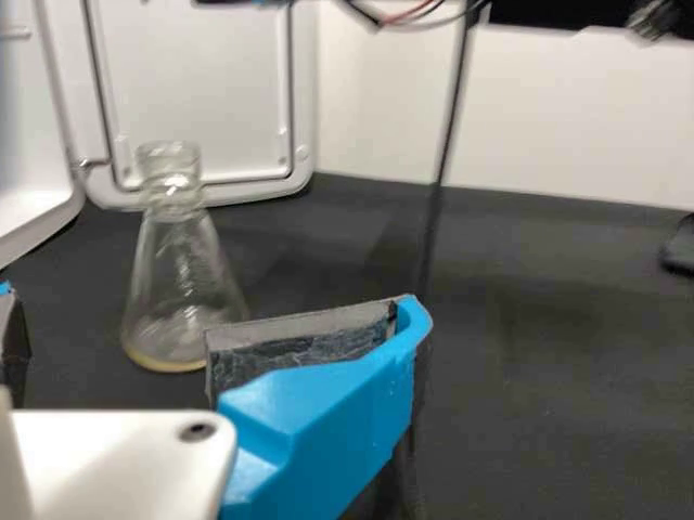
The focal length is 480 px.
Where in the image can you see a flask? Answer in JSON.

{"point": [178, 261]}

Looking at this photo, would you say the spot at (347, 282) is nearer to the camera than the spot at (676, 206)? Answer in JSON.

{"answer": true}

